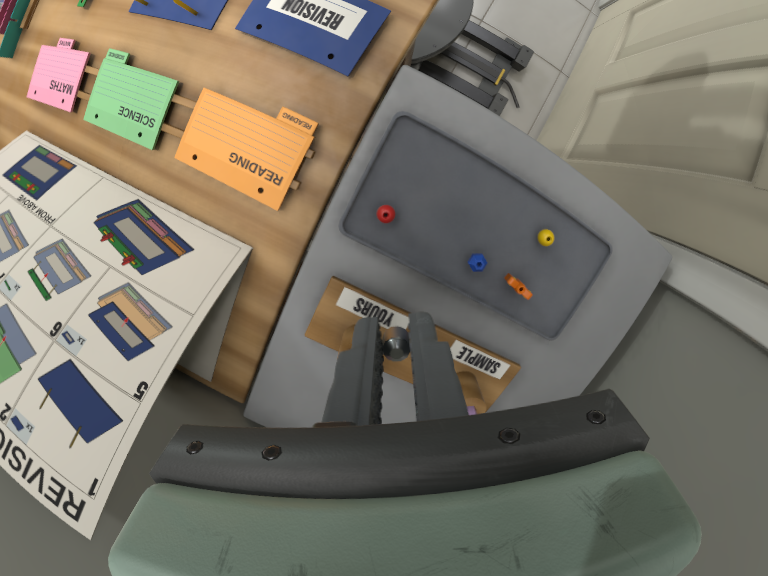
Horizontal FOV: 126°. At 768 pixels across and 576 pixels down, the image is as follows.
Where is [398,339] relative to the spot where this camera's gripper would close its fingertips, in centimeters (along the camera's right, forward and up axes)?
(0.1, -1.0, -0.1)

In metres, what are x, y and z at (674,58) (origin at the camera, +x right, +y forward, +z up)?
(0.562, 0.404, 0.444)

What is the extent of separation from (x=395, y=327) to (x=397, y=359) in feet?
0.052

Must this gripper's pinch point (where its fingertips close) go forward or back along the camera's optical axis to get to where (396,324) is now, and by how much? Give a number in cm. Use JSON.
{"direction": "forward", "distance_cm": 16.9}

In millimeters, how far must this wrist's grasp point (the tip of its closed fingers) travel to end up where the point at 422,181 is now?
171

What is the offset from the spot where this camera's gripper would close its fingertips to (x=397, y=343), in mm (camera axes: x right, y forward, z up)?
(1, -11, -3)

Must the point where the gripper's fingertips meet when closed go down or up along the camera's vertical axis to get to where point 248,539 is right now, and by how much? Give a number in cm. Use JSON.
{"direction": "down", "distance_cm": 2.2}

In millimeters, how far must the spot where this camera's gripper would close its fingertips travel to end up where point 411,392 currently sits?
228

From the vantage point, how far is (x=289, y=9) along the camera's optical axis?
24.2 centimetres

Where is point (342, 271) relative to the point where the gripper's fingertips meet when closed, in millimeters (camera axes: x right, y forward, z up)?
(-44, 160, 37)

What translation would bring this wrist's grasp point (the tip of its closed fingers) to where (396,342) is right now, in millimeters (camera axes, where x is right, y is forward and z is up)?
(0, -11, -3)

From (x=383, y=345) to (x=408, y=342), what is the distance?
0.011 m

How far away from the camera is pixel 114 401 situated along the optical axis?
20.1 cm

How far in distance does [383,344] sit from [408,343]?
1.1cm

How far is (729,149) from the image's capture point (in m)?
0.276

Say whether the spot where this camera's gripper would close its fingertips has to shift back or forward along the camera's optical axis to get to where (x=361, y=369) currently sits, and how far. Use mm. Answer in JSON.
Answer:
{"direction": "back", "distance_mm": 44}

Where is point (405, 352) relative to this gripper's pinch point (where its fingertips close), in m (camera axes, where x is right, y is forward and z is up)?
(0.004, -0.010, -0.007)

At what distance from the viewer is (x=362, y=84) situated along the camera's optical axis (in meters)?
0.280

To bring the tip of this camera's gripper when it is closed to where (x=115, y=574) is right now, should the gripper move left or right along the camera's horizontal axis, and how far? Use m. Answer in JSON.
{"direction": "left", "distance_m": 0.055}

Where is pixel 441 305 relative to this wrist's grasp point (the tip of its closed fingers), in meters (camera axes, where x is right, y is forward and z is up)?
(0.050, 0.170, 0.004)
